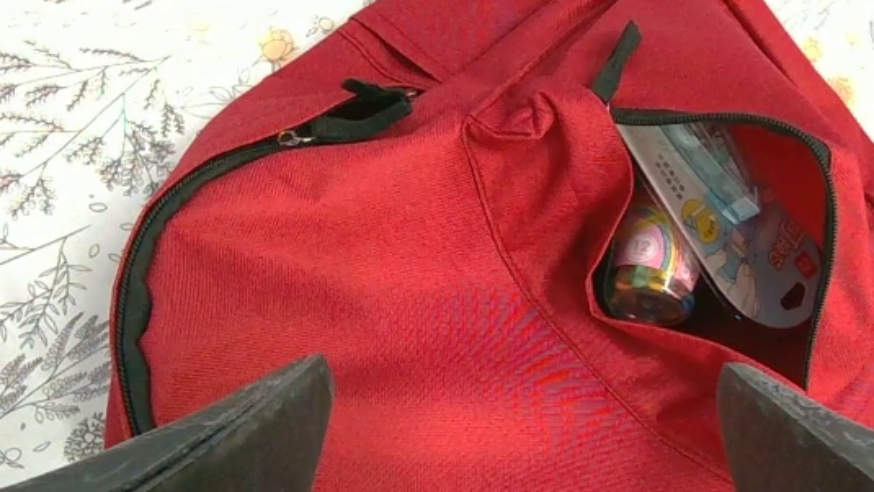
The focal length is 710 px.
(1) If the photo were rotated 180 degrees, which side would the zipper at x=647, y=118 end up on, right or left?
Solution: left
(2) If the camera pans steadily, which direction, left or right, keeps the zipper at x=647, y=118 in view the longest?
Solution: right
